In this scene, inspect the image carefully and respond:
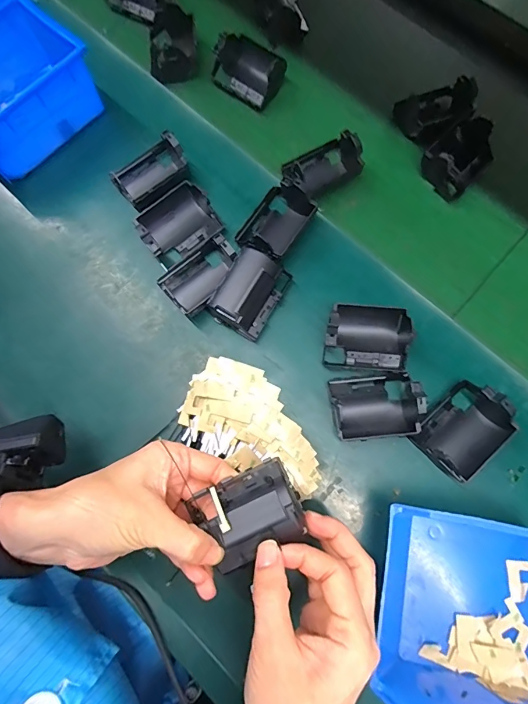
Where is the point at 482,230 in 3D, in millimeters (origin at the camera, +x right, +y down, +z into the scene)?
(219, -122, 393)

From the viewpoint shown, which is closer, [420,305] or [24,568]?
[24,568]

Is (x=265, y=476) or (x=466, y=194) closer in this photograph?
(x=265, y=476)

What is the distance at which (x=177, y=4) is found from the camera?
0.413 meters

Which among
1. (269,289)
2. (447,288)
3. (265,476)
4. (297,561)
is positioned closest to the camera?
(297,561)

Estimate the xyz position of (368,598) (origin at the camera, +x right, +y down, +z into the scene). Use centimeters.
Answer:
(6.5, 15.3, 24.4)

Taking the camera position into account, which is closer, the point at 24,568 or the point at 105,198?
the point at 24,568

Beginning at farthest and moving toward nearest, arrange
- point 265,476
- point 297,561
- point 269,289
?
point 269,289
point 265,476
point 297,561

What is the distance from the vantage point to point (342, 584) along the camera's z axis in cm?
23.1

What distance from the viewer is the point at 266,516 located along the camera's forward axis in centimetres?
24.9

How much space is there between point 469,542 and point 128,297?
360mm

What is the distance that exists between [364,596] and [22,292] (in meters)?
0.396

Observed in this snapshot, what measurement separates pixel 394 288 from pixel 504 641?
28.9 centimetres

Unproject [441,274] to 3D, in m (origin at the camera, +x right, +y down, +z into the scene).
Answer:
(0.175, -0.077, 0.388)

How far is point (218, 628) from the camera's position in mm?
309

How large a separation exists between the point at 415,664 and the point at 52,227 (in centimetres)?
49.5

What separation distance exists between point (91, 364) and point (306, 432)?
0.205m

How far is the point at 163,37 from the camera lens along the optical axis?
446mm

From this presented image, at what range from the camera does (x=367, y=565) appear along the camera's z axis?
0.829 ft

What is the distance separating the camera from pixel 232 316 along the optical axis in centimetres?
32.8

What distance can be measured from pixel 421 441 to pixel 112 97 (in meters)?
0.451

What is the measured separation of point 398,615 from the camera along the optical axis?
30.6cm

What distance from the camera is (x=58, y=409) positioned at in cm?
35.4
